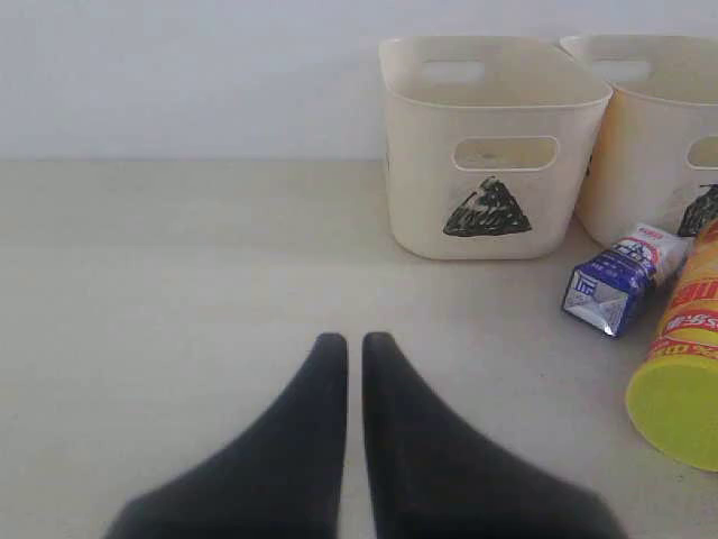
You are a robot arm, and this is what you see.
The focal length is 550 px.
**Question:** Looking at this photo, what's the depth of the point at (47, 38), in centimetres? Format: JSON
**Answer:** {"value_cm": 61.0}

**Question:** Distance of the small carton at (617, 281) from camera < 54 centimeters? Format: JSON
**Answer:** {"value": true}

